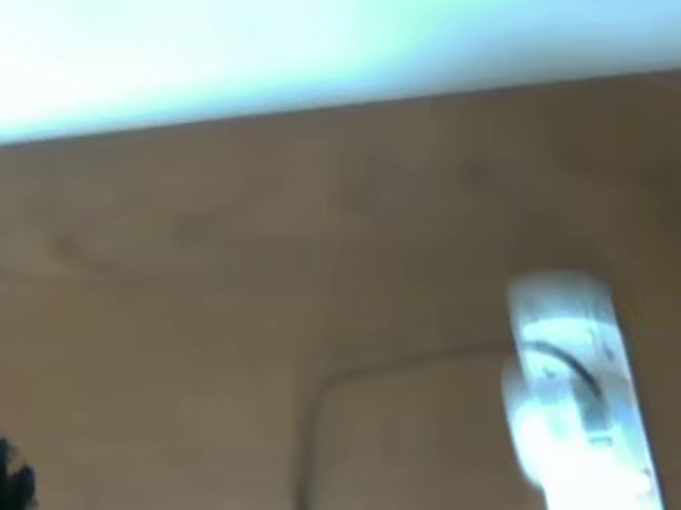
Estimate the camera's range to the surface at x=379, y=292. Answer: 21.5in
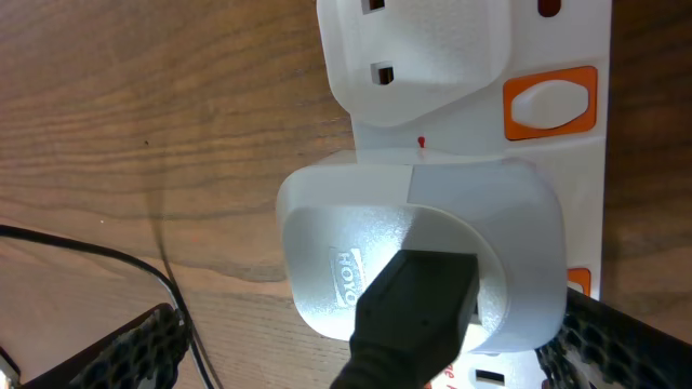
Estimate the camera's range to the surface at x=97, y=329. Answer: 11.3in
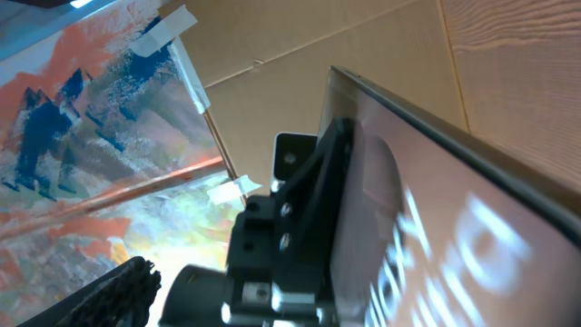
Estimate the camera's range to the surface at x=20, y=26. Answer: 30.7in
